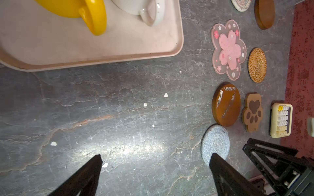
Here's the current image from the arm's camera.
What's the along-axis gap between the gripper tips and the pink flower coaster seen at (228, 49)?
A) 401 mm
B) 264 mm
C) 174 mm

B

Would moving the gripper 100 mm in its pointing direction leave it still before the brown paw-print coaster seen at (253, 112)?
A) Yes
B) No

A

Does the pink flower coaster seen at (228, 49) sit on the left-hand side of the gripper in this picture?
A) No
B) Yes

A

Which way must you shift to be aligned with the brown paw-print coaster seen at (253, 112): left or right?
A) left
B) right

B

